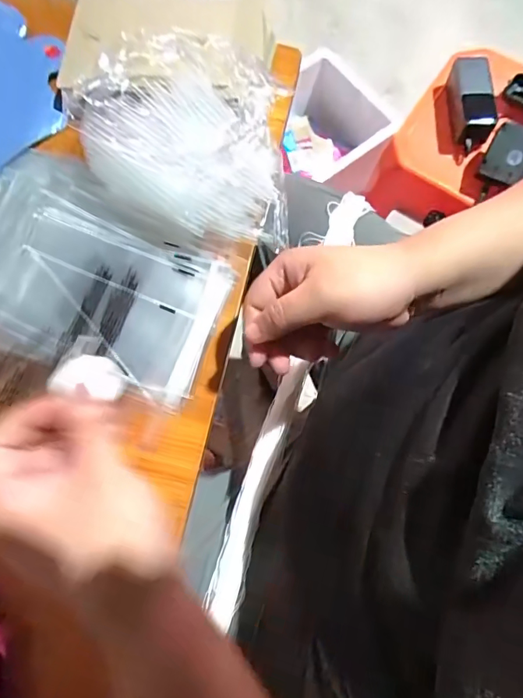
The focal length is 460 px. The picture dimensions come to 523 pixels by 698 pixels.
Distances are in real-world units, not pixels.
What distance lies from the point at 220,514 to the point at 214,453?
0.588 meters

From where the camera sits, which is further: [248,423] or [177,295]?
[248,423]

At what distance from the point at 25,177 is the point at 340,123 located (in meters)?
1.042

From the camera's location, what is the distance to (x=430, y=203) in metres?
0.771

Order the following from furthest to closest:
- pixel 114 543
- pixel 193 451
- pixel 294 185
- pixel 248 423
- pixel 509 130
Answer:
pixel 248 423
pixel 509 130
pixel 294 185
pixel 193 451
pixel 114 543

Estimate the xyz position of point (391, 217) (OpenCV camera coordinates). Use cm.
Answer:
(23.4, -23.9, 83.6)

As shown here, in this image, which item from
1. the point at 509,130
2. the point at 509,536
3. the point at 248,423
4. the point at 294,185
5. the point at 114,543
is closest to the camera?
the point at 509,536

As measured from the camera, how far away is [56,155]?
17.85 inches

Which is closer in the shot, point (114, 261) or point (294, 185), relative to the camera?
point (114, 261)

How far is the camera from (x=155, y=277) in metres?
0.417

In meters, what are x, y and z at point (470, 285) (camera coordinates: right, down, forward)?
(0.158, -0.048, 0.350)

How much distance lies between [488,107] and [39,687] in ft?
2.970

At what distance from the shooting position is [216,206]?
0.400m

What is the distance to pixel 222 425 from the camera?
110.3cm

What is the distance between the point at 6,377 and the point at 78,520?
20.9 centimetres

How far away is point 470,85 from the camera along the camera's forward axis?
72.6cm

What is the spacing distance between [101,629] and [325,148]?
3.897 ft

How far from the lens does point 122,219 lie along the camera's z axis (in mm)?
429

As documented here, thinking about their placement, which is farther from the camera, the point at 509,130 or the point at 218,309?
the point at 509,130

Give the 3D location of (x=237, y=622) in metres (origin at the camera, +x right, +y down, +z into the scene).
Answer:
(-0.022, 0.258, 0.435)

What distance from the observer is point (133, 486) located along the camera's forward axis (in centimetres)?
26.3

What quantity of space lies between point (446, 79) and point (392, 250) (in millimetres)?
601

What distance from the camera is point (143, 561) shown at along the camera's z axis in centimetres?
24.7
